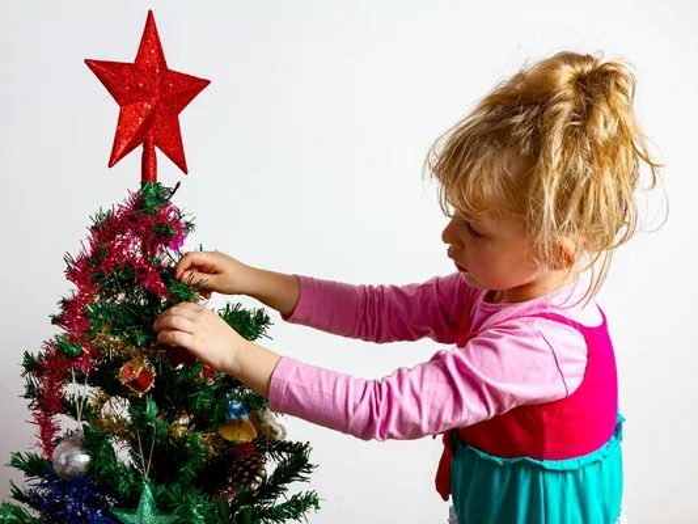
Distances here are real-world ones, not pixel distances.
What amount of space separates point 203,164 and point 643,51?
2.66ft

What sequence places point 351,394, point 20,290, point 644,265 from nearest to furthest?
point 351,394 < point 20,290 < point 644,265

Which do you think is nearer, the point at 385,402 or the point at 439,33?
the point at 385,402

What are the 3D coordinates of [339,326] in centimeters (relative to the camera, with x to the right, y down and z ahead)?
(-1, 8, 106)

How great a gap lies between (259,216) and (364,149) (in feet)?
0.69

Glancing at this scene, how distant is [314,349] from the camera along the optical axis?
1476mm

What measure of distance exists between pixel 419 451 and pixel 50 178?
0.79 m

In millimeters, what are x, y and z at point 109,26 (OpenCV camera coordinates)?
(-368, -361, 1315)

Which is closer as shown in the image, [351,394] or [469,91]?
[351,394]

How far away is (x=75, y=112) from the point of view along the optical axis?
1.32 meters

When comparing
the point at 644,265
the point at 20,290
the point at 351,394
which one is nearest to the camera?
the point at 351,394

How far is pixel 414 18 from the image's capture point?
1.44m

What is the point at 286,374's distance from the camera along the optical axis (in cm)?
81

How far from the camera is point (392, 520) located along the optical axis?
1549mm

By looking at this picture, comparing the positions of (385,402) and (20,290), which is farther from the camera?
(20,290)

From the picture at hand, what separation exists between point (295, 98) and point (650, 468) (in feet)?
3.22

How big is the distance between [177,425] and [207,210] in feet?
2.07

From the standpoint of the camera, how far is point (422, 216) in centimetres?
149

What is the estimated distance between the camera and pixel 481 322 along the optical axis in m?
0.97

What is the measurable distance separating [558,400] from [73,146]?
0.84 meters

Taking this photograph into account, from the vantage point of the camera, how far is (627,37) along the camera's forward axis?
5.02 ft

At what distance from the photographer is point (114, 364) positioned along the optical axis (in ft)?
2.63

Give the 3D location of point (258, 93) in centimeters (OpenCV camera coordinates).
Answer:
(-15, -27, 139)
